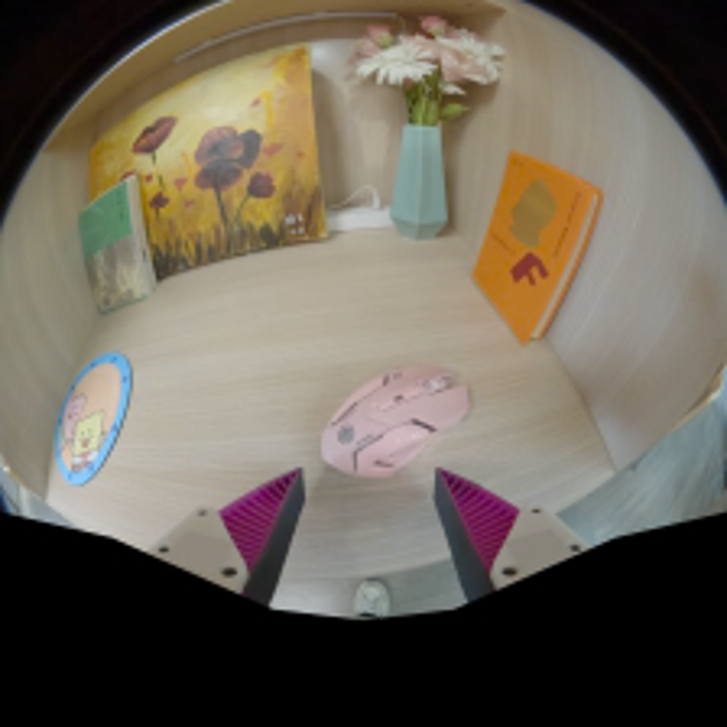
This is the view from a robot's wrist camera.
Question: Would the flower painting at [215, 157] be farther from the viewpoint than the point at [533, 241]? True or false?
Answer: true

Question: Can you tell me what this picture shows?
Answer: A gripper with two fingers reaches over a pale wooden surface holding a computer mouse, two books, a round coaster-like disc, a painting and a vase of flowers.

Question: From the camera's point of view, is the light wooden table at [261, 358] or pixel [287, 498] farther away? Use a full sentence.
Answer: Looking at pixel [287, 498] and the light wooden table at [261, 358], the one further back is the light wooden table at [261, 358].

Question: What distance is pixel [556, 345] from the camera at? Use a full sentence.
Answer: By my estimate, pixel [556, 345] is 10.6 inches from the camera.

Question: How far into the scene is the pale pink computer mouse at [397, 417], counting from the camera? Use a full sentence.
Answer: The pale pink computer mouse at [397, 417] appears at a camera distance of 7.4 inches.

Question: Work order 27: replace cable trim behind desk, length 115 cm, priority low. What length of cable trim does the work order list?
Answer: 115 cm

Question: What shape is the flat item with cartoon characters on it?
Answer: It is round, like a disc.

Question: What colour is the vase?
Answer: Pale teal green

